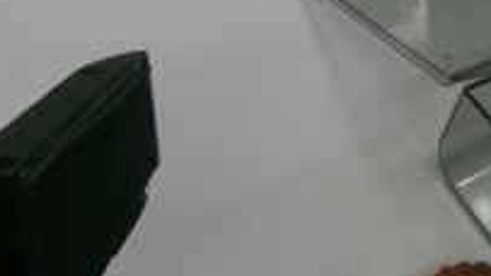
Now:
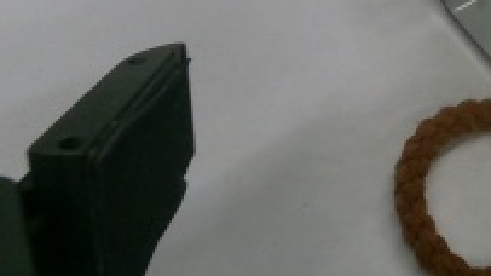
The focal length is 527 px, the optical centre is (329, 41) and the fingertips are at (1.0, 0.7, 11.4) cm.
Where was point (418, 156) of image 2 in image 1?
out of view
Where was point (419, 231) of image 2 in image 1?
out of view
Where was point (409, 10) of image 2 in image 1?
[417, 179]
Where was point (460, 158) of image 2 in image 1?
out of view
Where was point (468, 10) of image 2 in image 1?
[467, 186]
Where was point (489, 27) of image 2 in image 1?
[483, 200]
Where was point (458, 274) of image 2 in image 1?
out of view
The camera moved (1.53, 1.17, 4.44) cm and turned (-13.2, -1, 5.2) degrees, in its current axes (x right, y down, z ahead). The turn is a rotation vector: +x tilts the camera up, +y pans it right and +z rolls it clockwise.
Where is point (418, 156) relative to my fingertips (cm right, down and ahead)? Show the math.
Same point in image 1: out of view, so can't triangulate
Estimated depth: about 13.3 cm
Right of the camera = (x - centre x) * depth / focal length = (418 - 329) * 13.3 / 527 = 2.2 cm
Down from the camera = (y - centre y) * depth / focal length = (156 - 41) * 13.3 / 527 = 2.9 cm
From the fingertips = (right, down, depth) - fingertips = (2.2, 2.9, 13.3) - (1.0, 0.7, 11.4) = (1.2, 2.2, 1.9) cm
Between the fingers? no
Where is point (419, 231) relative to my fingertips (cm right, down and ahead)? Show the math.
Same point in image 1: out of view, so can't triangulate
Estimated depth: about 12.4 cm
Right of the camera = (x - centre x) * depth / focal length = (419 - 329) * 12.4 / 527 = 2.1 cm
Down from the camera = (y - centre y) * depth / focal length = (231 - 41) * 12.4 / 527 = 4.5 cm
From the fingertips = (right, down, depth) - fingertips = (2.1, 4.5, 12.4) - (1.0, 0.7, 11.4) = (1.1, 3.8, 1.0) cm
Between the fingers? no
